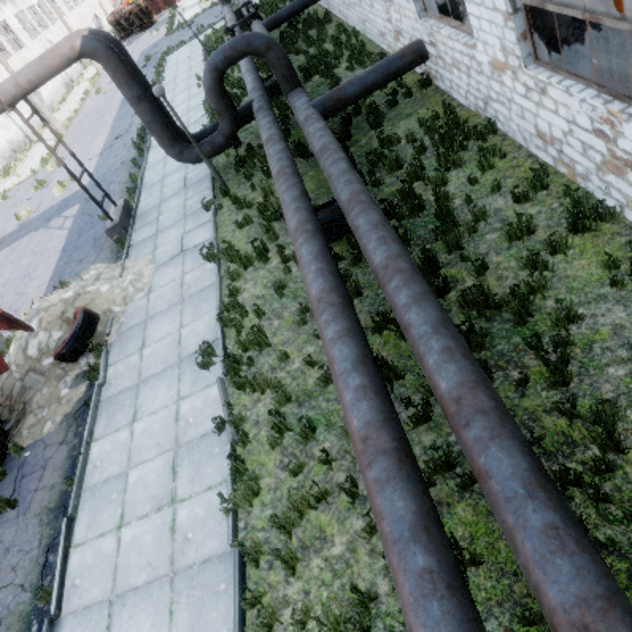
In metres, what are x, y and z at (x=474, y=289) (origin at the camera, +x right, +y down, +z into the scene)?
(2.32, -0.43, 7.96)

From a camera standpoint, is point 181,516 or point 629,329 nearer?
point 629,329

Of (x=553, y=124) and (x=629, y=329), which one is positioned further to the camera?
(x=553, y=124)

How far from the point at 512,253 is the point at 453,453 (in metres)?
3.36

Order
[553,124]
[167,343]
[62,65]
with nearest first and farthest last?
[553,124], [167,343], [62,65]

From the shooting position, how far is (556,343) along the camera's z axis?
6.70 metres

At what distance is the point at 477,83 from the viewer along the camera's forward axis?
1013 centimetres

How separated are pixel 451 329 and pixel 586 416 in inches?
64.0

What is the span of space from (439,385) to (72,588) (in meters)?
6.20

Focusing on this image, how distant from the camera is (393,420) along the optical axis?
5.69m

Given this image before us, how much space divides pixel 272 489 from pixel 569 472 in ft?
11.9

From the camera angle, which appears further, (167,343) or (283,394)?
(167,343)

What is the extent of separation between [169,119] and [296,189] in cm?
690

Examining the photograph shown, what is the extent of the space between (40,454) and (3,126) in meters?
33.5

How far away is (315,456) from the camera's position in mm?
7230

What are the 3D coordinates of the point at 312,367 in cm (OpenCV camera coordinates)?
(-11, 79, 821)

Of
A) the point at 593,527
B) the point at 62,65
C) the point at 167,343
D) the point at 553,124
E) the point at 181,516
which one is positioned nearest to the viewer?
the point at 593,527

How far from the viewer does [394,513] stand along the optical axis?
193 inches

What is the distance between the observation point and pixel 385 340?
8.05m

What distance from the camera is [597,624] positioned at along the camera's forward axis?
3859 mm

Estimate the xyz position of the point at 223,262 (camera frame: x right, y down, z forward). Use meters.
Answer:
(-2.23, -1.28, 11.72)

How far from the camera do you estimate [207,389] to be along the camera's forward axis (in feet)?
29.8

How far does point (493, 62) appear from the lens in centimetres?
891
